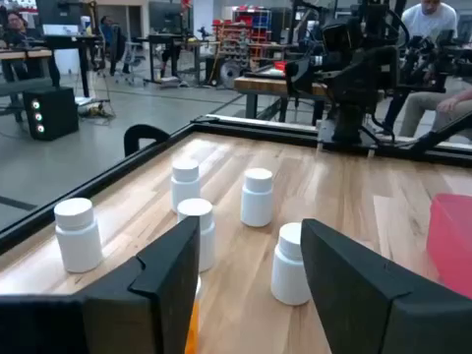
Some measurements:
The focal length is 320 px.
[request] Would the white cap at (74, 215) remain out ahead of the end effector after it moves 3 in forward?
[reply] Yes.
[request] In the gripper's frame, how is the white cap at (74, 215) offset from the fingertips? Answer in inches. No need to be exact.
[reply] Left: 6 in; down: 3 in; forward: 7 in.
